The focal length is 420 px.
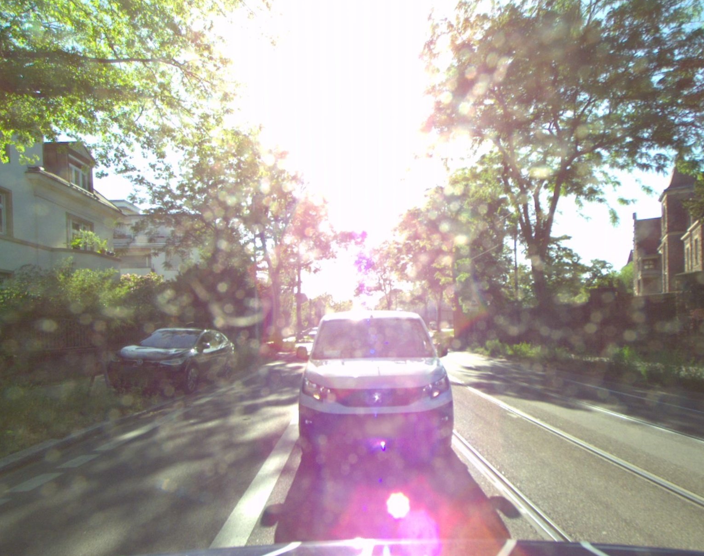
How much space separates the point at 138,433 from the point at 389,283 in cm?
6640

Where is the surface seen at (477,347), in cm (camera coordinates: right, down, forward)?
(714, 393, 2299)

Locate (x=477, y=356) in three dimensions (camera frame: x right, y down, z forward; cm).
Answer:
(636, 400, 2048)

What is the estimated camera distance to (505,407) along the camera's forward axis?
26.1 feet

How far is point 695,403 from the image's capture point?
770 cm

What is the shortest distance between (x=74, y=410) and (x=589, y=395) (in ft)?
34.8

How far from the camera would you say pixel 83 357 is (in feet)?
42.6

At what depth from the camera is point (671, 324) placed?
13.1 meters

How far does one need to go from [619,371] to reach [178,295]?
25284 millimetres

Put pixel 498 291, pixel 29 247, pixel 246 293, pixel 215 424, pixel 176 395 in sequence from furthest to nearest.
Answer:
pixel 498 291, pixel 246 293, pixel 29 247, pixel 176 395, pixel 215 424

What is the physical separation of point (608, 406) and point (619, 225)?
11879 millimetres

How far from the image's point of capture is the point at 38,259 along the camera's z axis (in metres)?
18.7

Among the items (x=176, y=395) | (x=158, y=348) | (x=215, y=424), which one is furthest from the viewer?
(x=158, y=348)

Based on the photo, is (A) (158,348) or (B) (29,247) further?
(B) (29,247)

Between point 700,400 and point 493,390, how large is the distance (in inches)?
162

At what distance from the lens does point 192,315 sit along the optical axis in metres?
27.3

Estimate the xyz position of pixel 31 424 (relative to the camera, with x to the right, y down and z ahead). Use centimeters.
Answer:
(-477, 222, 627)

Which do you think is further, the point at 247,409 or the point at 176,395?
the point at 176,395

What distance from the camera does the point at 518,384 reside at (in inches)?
432

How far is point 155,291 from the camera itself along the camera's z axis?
2335cm

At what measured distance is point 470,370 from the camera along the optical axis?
14.7 meters

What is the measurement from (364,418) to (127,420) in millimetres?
5742
